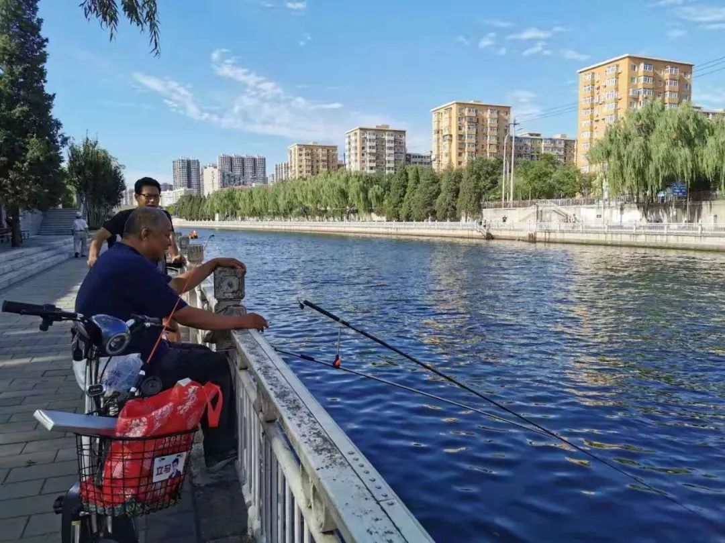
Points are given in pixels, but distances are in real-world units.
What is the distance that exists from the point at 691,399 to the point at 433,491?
4.26m

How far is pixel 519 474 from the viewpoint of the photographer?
5480mm

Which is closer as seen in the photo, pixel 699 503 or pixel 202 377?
pixel 202 377

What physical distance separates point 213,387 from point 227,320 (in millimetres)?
764

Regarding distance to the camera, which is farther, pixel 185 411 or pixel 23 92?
pixel 23 92

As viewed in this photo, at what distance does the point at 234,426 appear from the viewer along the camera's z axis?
3.31 meters

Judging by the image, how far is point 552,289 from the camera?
17641mm

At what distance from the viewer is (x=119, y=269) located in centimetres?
267

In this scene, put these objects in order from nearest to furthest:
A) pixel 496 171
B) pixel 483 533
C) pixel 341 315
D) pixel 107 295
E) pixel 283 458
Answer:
1. pixel 283 458
2. pixel 107 295
3. pixel 483 533
4. pixel 341 315
5. pixel 496 171

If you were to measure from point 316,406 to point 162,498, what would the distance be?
0.71m

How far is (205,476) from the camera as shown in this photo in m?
3.37

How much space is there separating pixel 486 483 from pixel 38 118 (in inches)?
850

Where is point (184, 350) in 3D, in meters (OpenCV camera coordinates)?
(-0.91, 0.41, 2.94)

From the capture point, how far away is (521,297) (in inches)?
636

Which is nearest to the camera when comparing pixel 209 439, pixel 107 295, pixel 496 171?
pixel 107 295

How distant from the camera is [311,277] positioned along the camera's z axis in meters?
22.0

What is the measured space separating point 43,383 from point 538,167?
221 ft

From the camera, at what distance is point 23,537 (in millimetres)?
2871

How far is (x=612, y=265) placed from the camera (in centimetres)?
2450

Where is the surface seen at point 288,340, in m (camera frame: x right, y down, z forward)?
(-1.39, 1.30, 10.80)

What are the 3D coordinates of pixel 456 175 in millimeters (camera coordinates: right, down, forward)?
(10502, -10652, 64188)

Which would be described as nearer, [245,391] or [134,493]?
[134,493]

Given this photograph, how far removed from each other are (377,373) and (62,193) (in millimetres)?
18997
